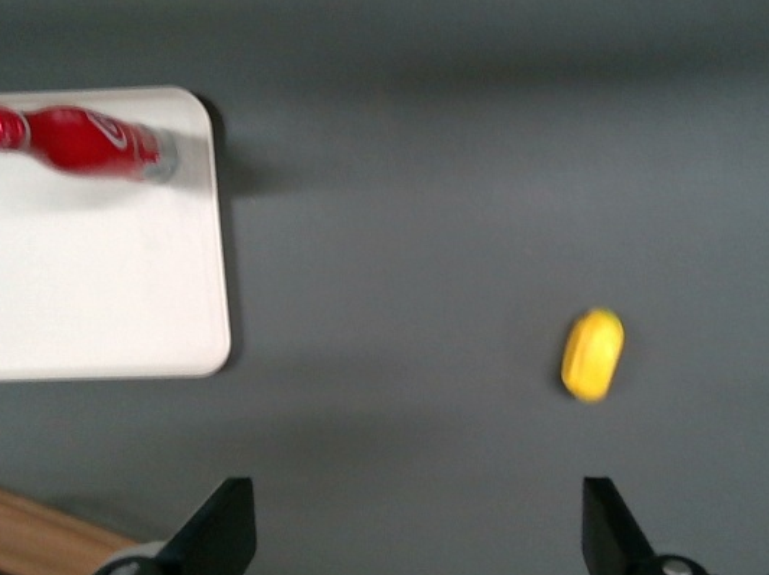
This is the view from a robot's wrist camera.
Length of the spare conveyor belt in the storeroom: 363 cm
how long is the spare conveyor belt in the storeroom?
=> The spare conveyor belt is 363 cm long.
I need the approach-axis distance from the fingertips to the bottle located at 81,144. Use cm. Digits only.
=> 25.3
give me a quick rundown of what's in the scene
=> A bottle lies on its side on a pale tray-like surface at the left, and a small rounded object sits alone on the grey surface at the right. Two dark gripper fingers show at the bottom edge, with a piece of what looks like wood in the lower left corner.
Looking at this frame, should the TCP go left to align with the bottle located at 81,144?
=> yes
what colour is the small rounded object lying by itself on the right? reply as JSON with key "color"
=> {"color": "yellow"}
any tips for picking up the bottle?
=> Close the fingers gently across its body so it doesn't roll or slip out.
